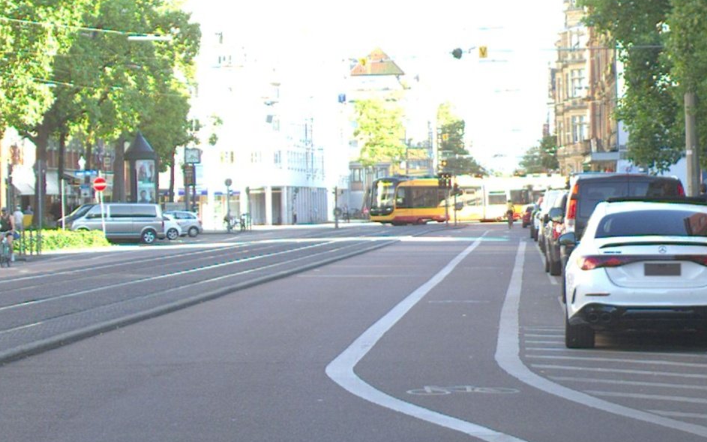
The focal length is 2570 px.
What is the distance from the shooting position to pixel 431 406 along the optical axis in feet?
64.0

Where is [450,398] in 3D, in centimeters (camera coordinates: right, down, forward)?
(77, 139, 2029)

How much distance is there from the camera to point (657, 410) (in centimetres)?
1909

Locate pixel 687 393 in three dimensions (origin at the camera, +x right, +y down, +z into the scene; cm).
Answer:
(268, 137, 2050)

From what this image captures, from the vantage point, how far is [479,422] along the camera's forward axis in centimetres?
1806

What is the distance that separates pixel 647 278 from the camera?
80.8 feet

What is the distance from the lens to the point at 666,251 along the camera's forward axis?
24712mm

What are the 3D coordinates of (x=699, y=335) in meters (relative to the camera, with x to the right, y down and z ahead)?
(3.43, 1.13, 25.44)

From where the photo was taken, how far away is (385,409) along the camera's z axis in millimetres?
19064

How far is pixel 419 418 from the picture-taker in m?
18.4

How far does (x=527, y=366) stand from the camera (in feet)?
77.9

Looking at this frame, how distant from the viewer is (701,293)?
2468 cm
